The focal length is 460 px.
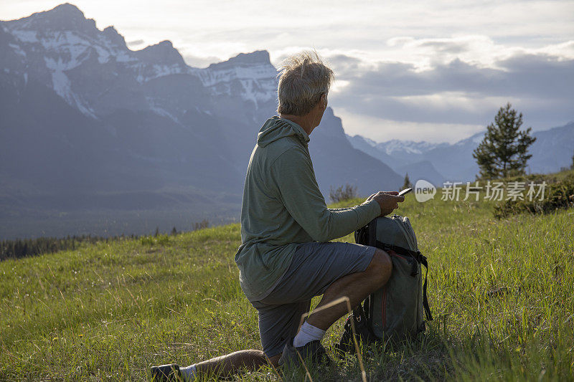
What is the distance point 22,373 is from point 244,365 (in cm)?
228

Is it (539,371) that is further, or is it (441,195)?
(441,195)

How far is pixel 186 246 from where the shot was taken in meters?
12.6

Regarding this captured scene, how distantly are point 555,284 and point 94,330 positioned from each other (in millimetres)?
5088

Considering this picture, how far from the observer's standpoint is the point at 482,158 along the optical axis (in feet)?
116

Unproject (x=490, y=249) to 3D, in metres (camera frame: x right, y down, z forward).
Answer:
(2.49, 0.71, 5.57)

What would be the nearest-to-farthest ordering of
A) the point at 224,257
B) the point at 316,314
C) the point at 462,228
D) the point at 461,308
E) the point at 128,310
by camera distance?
the point at 316,314 < the point at 461,308 < the point at 128,310 < the point at 462,228 < the point at 224,257

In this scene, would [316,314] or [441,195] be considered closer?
[316,314]

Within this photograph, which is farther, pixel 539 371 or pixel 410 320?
pixel 410 320

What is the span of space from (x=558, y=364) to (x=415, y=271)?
111 cm

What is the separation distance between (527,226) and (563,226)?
0.53 meters

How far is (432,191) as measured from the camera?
14.7 metres

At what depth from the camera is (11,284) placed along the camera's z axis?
960 centimetres

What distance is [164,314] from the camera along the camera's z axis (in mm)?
6172

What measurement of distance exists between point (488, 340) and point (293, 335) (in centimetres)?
149

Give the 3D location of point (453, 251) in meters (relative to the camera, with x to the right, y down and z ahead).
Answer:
(2.09, 0.76, 5.71)

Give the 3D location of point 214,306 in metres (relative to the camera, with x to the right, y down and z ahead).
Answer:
(-0.95, 1.52, 5.98)

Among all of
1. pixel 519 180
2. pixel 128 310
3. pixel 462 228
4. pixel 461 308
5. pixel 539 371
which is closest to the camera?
pixel 539 371

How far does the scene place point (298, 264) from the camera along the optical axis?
3.28m

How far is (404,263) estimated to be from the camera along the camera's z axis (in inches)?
133

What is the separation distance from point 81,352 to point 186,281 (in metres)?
3.52

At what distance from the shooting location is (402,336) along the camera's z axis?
11.1 ft

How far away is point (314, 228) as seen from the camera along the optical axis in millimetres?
3152
